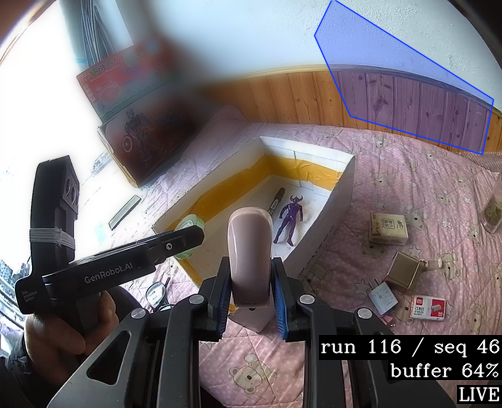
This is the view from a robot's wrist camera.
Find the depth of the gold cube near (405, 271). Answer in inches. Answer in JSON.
{"result_in": 7.9}
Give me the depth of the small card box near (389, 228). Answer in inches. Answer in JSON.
{"result_in": 10.8}
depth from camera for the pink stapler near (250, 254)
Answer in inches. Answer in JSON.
{"result_in": 3.9}
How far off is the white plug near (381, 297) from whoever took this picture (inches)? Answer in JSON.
{"result_in": 8.5}
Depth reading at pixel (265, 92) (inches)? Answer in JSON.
{"result_in": 26.0}
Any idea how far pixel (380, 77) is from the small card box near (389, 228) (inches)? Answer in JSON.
{"result_in": 18.5}
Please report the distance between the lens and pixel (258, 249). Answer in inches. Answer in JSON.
{"result_in": 3.9}
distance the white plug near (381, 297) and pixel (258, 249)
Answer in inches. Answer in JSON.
{"result_in": 9.6}
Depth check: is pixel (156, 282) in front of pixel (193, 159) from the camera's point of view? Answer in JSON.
{"result": true}
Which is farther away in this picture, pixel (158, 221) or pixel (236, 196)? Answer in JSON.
{"result": "pixel (236, 196)"}
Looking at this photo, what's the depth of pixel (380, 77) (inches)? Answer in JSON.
{"result_in": 14.7}
